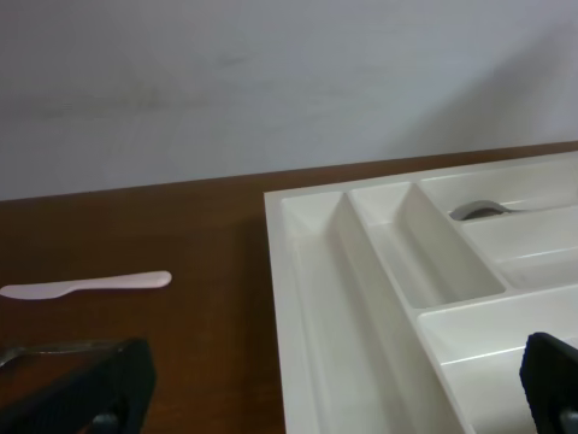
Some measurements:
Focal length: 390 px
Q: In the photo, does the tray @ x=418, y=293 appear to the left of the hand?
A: No.
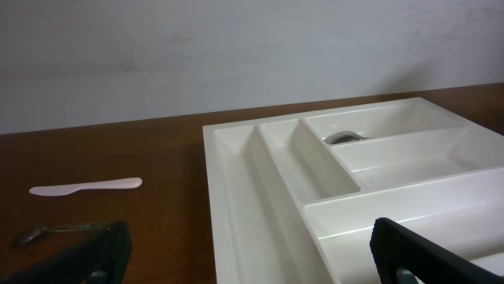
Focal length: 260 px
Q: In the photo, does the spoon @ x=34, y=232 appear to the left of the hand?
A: Yes.
